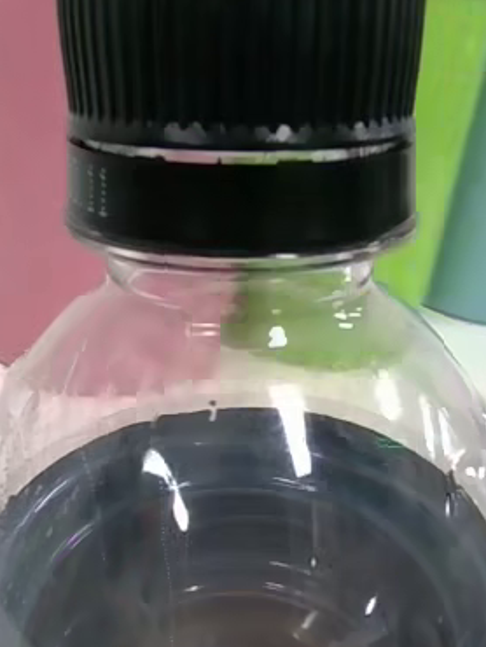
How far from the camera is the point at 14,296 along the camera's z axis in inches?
15.11

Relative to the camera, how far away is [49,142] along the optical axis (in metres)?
0.338

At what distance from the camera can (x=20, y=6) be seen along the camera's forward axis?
0.313 m

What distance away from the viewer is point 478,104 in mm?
481

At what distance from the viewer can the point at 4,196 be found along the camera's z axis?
35.9 cm

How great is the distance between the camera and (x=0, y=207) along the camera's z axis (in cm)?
36.4

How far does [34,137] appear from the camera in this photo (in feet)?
1.113

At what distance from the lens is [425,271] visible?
1.546ft

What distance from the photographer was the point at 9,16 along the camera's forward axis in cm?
31.6
